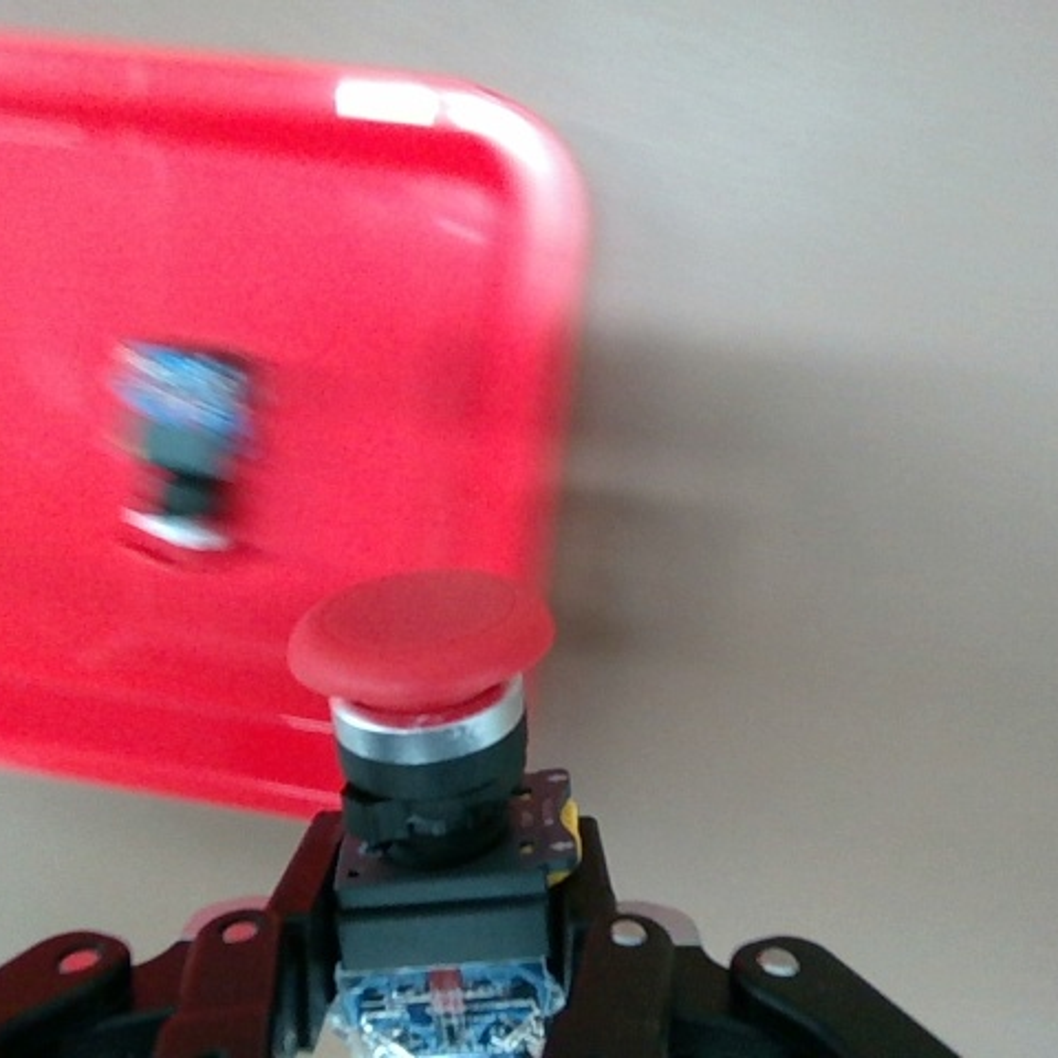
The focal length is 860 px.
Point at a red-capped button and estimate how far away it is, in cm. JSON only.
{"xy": [404, 644], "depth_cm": 13.7}
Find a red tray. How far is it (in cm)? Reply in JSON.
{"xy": [18, 208], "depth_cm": 29.3}
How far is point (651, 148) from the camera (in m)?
0.264
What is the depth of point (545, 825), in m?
0.143
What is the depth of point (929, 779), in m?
0.336
